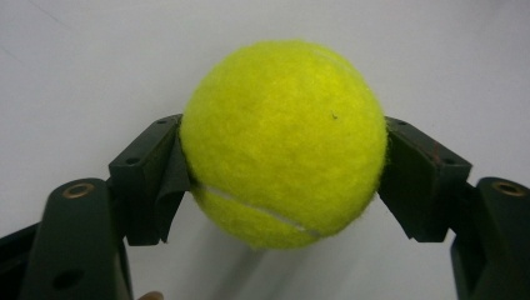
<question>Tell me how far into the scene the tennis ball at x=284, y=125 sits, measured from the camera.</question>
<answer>Approx. 7.0 cm.</answer>
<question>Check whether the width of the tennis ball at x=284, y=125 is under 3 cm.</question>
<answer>No.</answer>
